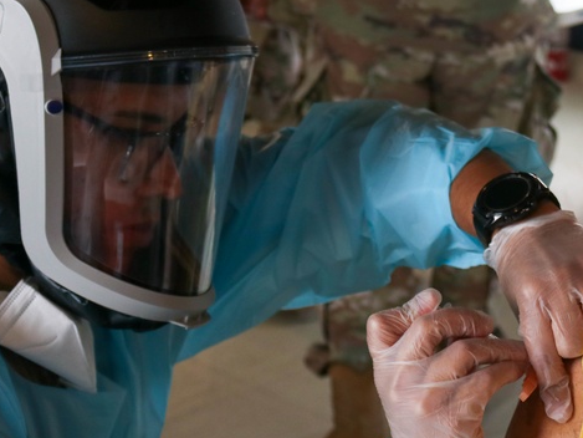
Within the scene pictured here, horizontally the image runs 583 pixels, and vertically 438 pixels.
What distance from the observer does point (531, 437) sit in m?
1.09

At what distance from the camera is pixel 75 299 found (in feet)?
4.52

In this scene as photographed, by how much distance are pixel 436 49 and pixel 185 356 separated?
1.16m

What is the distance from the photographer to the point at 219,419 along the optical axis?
2.99 meters

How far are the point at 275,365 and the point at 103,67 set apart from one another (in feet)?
6.80

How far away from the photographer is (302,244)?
1678 mm

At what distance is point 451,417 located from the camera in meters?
1.08

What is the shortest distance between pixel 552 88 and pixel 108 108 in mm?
1853

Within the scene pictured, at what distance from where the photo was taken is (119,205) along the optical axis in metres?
1.37

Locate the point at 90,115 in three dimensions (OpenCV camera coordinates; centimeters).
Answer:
(-22, -12, 131)

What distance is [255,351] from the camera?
334 cm

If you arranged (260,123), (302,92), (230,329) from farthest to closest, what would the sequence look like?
(260,123) > (302,92) > (230,329)

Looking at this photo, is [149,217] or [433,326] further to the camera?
[149,217]

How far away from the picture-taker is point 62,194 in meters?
1.33

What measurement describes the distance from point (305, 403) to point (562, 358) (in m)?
2.04

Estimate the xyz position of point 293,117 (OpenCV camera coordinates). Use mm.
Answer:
(9, -296, 3351)

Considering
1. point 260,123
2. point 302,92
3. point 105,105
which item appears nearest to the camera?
point 105,105

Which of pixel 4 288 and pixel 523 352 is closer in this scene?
pixel 523 352

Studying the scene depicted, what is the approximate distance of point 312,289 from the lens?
1737 mm

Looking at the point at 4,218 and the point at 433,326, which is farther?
the point at 4,218

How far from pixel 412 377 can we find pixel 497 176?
1.57ft

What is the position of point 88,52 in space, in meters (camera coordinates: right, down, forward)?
(-0.22, -0.18, 1.27)

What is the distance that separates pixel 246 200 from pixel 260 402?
4.72 feet
